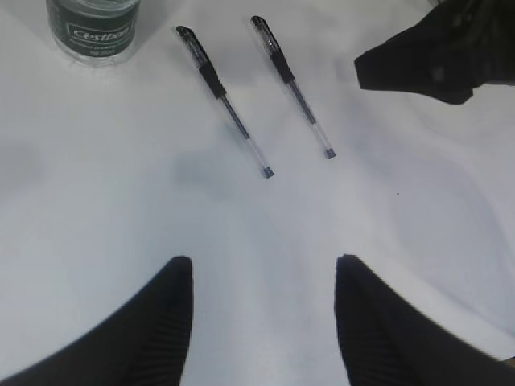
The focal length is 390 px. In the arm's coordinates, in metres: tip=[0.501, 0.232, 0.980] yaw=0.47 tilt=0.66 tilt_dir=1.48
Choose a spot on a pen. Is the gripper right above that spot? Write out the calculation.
Pen: pixel (201, 58)
Spot straight below the gripper: (160, 263)
Offset right in the picture: about 0.026 m
Offset up in the picture: about 0.174 m
Picture right, in the arm's axes = (cos(yaw), sin(yaw)) = (cos(0.47), sin(0.47)) = (0.892, 0.453)
Picture up, in the arm's axes = (-sin(yaw), cos(yaw)) = (-0.453, 0.892)
Move = offset right * picture right + offset up * picture up = 0.026 * (0.892, 0.453) + 0.174 * (-0.453, 0.892) = (-0.056, 0.167) m
New position = tip + move = (0.501, 0.232) + (-0.056, 0.167) = (0.445, 0.399) m
Distance to move = sqrt((-0.056)^2 + 0.167^2) = 0.176 m
Lined up (within 0.02 m)? 0.176 >= 0.02, so no
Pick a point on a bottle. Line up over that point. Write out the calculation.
Bottle: pixel (93, 30)
Spot straight below the gripper: (160, 263)
Offset right in the picture: about -0.058 m
Offset up in the picture: about 0.148 m
Picture right, in the arm's axes = (cos(yaw), sin(yaw)) = (cos(0.47), sin(0.47)) = (0.892, 0.453)
Picture up, in the arm's axes = (-sin(yaw), cos(yaw)) = (-0.453, 0.892)
Move = offset right * picture right + offset up * picture up = -0.058 * (0.892, 0.453) + 0.148 * (-0.453, 0.892) = (-0.119, 0.106) m
New position = tip + move = (0.501, 0.232) + (-0.119, 0.106) = (0.382, 0.338) m
Distance to move = sqrt((-0.119)^2 + 0.106^2) = 0.159 m
Lined up before the move (within 0.02 m)? 0.159 >= 0.02, so no
